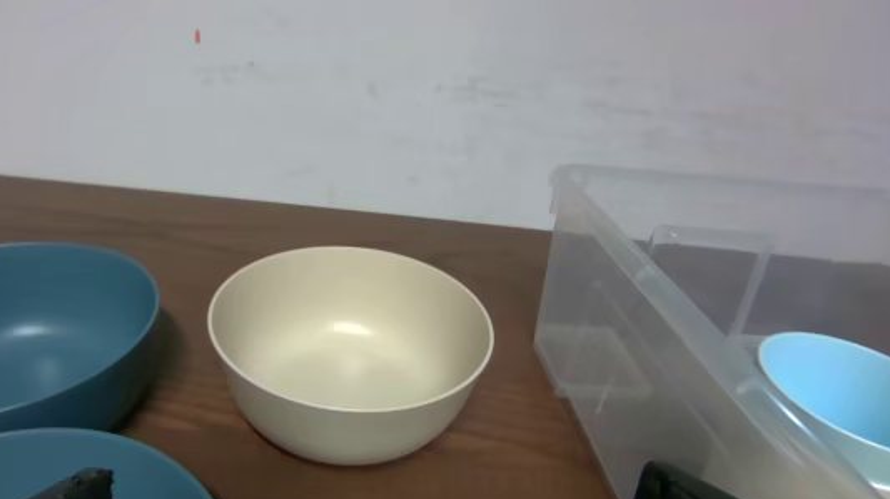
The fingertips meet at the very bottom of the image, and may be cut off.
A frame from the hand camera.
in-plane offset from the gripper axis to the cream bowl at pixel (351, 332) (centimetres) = left by 0.9 / down by 11.9
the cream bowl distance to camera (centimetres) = 38.9
